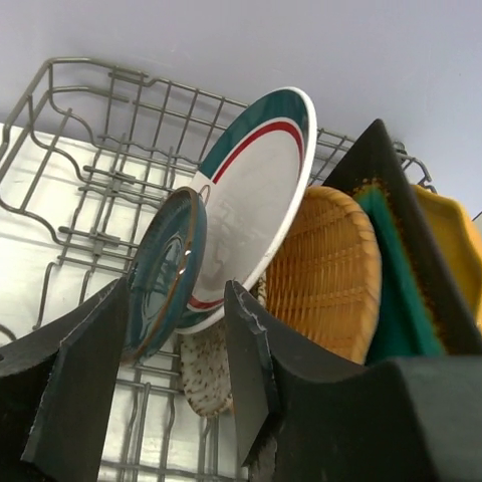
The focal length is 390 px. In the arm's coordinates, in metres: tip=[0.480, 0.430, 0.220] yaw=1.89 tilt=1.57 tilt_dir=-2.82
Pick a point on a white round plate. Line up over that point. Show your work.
White round plate: pixel (250, 181)
Where the gripper would land: (125, 424)
Gap right in the picture ≈ 0.073 m
Gap up in the picture ≈ 0.164 m
Picture right, in the arm's axes = (cos(yaw), sin(yaw)) = (cos(1.89), sin(1.89)) = (-0.314, 0.949)
Picture up, in the arm's axes = (-sin(yaw), cos(yaw)) = (-0.949, -0.314)
Move = gap right * picture right + gap up * picture up = 0.073 * (-0.314, 0.949) + 0.164 * (-0.949, -0.314) = (-0.179, 0.018) m
Target = tip + move = (0.480, 0.430) + (-0.179, 0.018) = (0.301, 0.448) m
Length of the move = sqrt((-0.179)^2 + 0.018^2) = 0.180 m
Lined up before moving (within 0.02 m)? 0.180 >= 0.02, so no
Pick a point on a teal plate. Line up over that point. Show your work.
Teal plate: pixel (425, 313)
Where the gripper would land: (125, 424)
Gap right in the picture ≈ 0.120 m
Gap up in the picture ≈ 0.009 m
Picture right, in the arm's axes = (cos(yaw), sin(yaw)) = (cos(1.89), sin(1.89)) = (-0.314, 0.949)
Picture up, in the arm's axes = (-sin(yaw), cos(yaw)) = (-0.949, -0.314)
Move = gap right * picture right + gap up * picture up = 0.120 * (-0.314, 0.949) + 0.009 * (-0.949, -0.314) = (-0.046, 0.111) m
Target = tip + move = (0.480, 0.430) + (-0.046, 0.111) = (0.434, 0.541) m
Length of the move = sqrt((-0.046)^2 + 0.111^2) = 0.120 m
Lined up before moving (within 0.02 m)? 0.120 >= 0.02, so no
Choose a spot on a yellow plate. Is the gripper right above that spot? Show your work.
Yellow plate: pixel (458, 238)
Where the gripper would land: (125, 424)
Gap right in the picture ≈ 0.174 m
Gap up in the picture ≈ 0.070 m
Picture right, in the arm's axes = (cos(yaw), sin(yaw)) = (cos(1.89), sin(1.89)) = (-0.314, 0.949)
Picture up, in the arm's axes = (-sin(yaw), cos(yaw)) = (-0.949, -0.314)
Move = gap right * picture right + gap up * picture up = 0.174 * (-0.314, 0.949) + 0.070 * (-0.949, -0.314) = (-0.121, 0.143) m
Target = tip + move = (0.480, 0.430) + (-0.121, 0.143) = (0.359, 0.573) m
Length of the move = sqrt((-0.121)^2 + 0.143^2) = 0.187 m
Lined up (within 0.02 m)? 0.187 >= 0.02, so no
